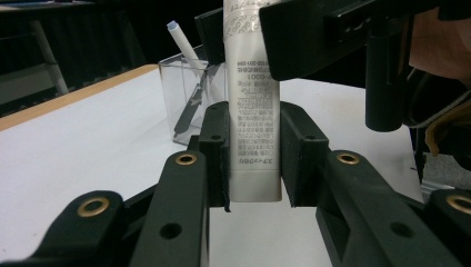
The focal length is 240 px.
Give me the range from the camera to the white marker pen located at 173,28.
266 mm
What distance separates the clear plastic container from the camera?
258 mm
